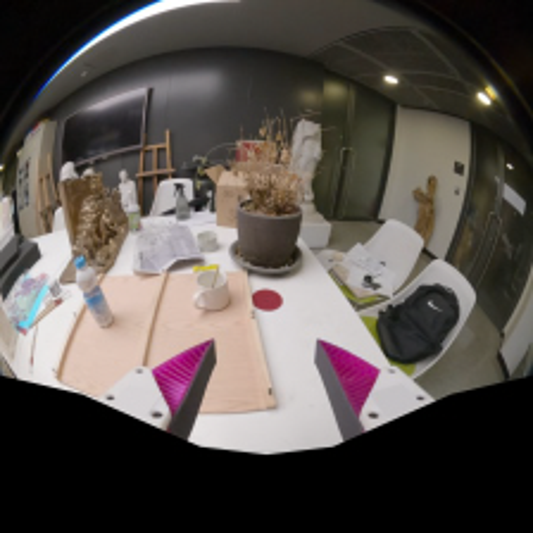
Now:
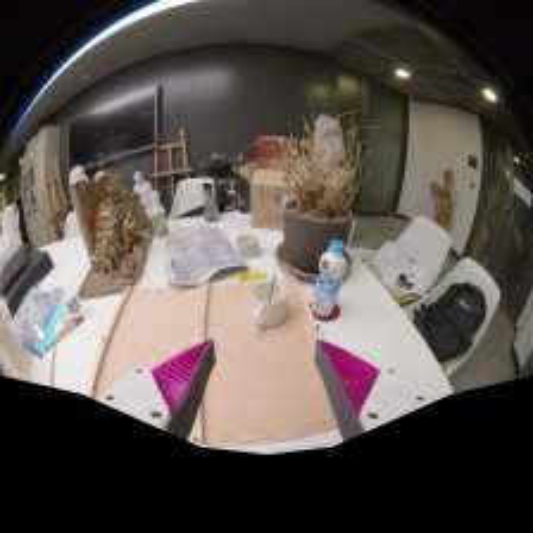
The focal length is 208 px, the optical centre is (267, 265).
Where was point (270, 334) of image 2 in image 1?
[210, 317]
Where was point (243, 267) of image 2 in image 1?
[199, 260]
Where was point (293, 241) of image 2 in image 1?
[243, 236]
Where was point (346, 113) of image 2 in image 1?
[330, 118]
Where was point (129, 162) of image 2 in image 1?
[116, 161]
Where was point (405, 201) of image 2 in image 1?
[387, 206]
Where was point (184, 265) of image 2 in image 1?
[149, 256]
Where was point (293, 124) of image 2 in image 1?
[272, 128]
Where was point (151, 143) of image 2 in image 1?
[137, 144]
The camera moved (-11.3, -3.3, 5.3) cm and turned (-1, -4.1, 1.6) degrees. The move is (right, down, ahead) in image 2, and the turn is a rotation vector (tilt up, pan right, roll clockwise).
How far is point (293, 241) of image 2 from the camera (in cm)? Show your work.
In image 1: (243, 236)
Lens distortion: small
Without the rotation = (243, 236) rotated by (1, 4.1, -1.6) degrees = (257, 233)
Disparity in x = 257 − 293 = -36 px
Pixels from centre = 257 − 267 = -10 px
Depth = (focal length × move right − pixels from centre × move ahead) / disparity = (208 × (-11.3) − (-10) × 5.3) / (-36) = (-2350.4 − (-53)) / (-36) = -2297.4 / (-36) = 63.8 cm
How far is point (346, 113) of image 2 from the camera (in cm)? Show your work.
In image 1: (330, 118)
Lens distortion: too large to triangulate
Depth by eye ≈ 230.2 cm
